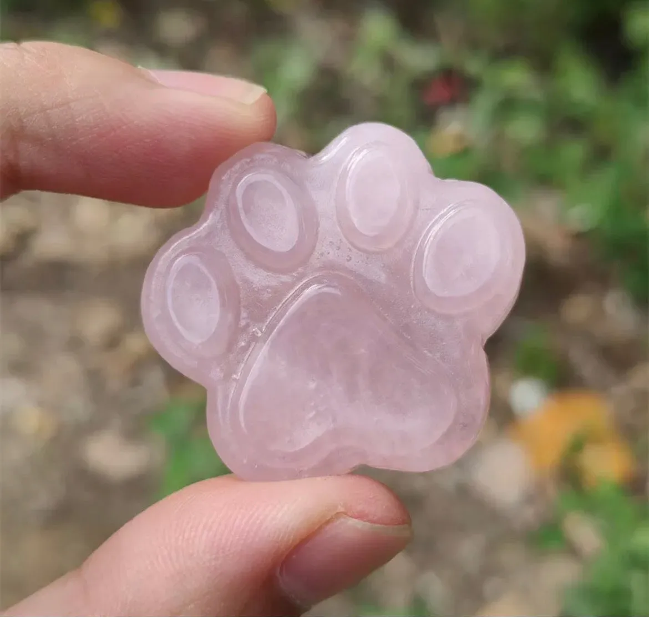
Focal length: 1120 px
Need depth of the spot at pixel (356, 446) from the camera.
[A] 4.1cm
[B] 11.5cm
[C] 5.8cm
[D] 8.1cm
B
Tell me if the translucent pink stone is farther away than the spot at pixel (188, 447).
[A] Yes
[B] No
B
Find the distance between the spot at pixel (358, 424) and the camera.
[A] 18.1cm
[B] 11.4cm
B
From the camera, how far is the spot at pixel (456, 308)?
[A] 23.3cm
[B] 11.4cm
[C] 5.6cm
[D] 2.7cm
B
